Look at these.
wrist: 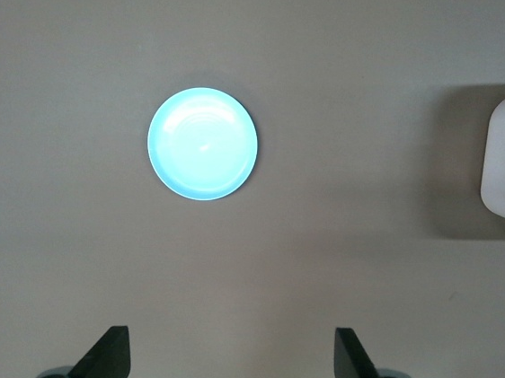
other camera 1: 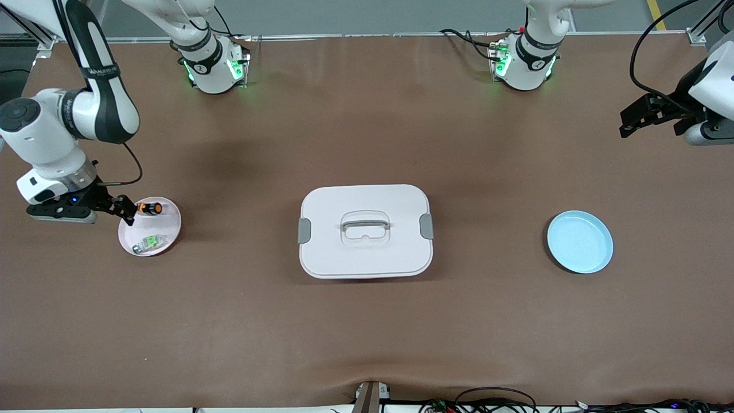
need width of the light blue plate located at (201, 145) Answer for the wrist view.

About 186 millimeters

